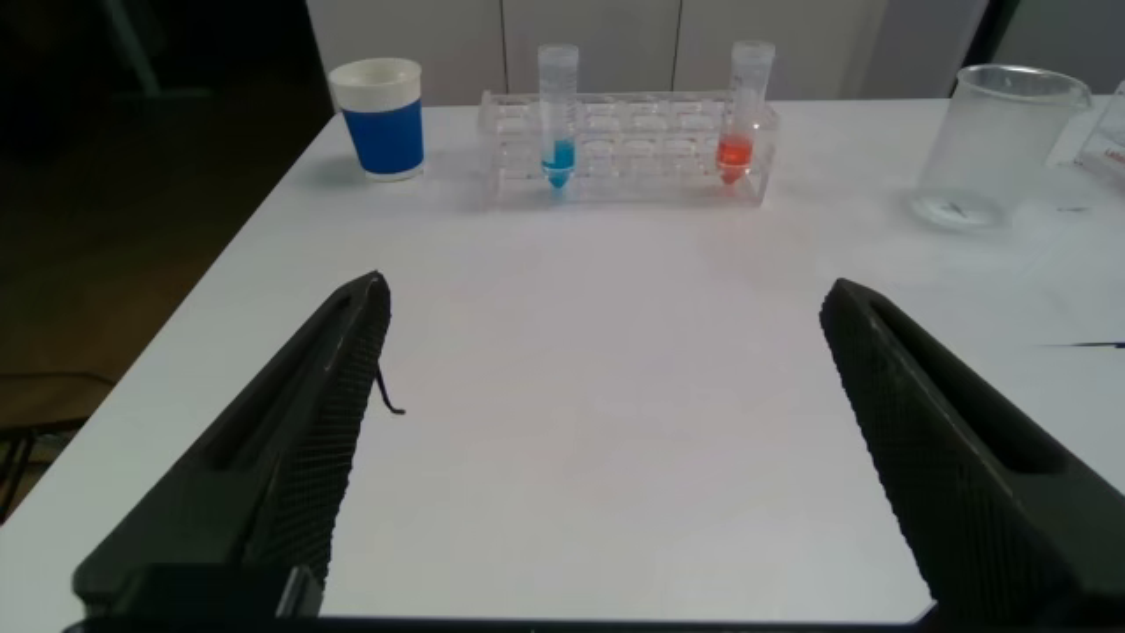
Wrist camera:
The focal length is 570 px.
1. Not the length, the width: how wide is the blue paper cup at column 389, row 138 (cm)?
About 6.4 centimetres
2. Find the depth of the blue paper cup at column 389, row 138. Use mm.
About 496 millimetres
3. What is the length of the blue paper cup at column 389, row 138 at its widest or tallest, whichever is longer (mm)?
About 108 millimetres
